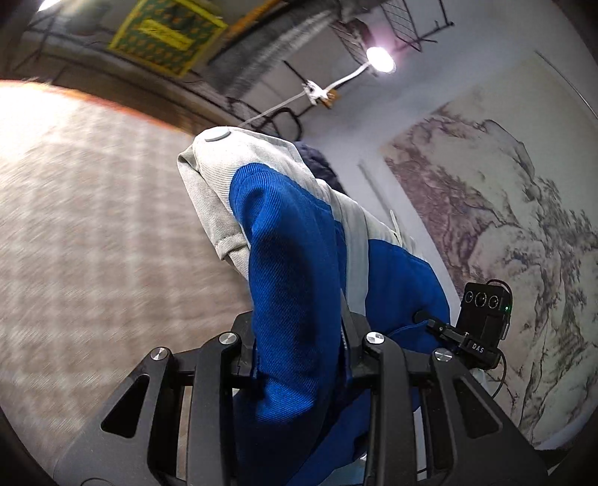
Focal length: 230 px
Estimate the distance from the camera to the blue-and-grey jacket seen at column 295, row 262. 7.7 cm
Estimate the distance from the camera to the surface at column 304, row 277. 7.7 cm
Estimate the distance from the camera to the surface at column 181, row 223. 28.9 cm
